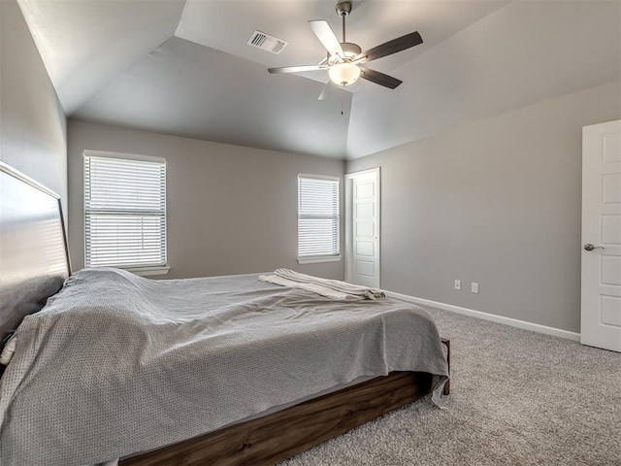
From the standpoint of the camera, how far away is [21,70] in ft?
5.77

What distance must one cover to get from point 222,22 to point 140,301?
2.49m

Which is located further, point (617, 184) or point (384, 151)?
point (384, 151)

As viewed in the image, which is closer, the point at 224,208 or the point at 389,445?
the point at 389,445

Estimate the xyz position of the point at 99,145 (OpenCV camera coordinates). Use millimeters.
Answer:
(-2537, -1056, 3682)

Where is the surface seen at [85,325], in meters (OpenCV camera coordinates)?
(-0.83, 0.34, 1.13)

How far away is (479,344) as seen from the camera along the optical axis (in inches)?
116

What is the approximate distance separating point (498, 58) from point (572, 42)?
0.56 m

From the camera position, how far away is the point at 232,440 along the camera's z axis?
4.27 feet

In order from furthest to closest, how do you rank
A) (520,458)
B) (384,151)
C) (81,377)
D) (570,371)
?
(384,151)
(570,371)
(520,458)
(81,377)

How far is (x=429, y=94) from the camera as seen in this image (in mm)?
3729

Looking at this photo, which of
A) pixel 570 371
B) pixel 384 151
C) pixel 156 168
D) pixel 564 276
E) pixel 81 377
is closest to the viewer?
pixel 81 377

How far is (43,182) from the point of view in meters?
2.28

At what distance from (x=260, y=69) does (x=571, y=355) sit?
417 centimetres

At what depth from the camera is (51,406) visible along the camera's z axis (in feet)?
3.22

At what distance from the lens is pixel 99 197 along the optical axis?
3.72 meters

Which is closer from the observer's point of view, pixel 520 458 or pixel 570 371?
pixel 520 458

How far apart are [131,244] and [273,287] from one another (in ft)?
8.04

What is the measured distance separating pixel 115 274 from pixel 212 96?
8.27 ft

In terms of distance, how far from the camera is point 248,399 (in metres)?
1.30

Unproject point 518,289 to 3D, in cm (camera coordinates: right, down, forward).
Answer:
(235, 64, 346)

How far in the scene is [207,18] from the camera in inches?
106

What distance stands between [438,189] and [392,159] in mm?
972
